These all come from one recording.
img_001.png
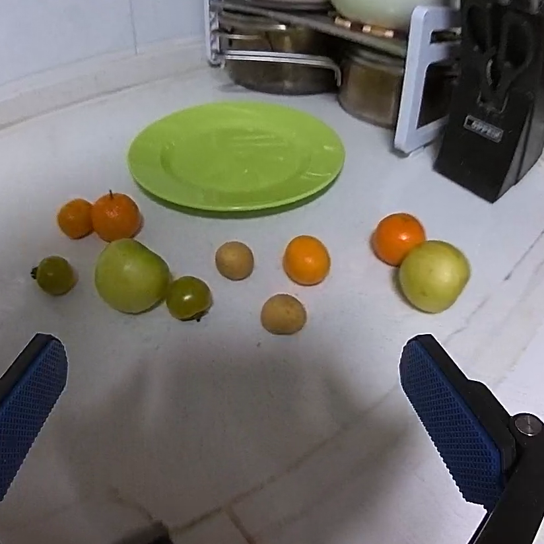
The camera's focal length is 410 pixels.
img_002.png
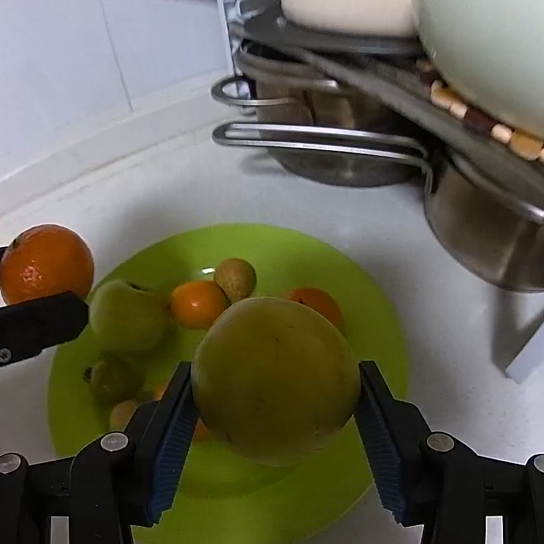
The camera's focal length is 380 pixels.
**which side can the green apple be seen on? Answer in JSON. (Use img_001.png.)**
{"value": "left"}

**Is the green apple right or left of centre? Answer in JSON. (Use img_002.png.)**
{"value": "left"}

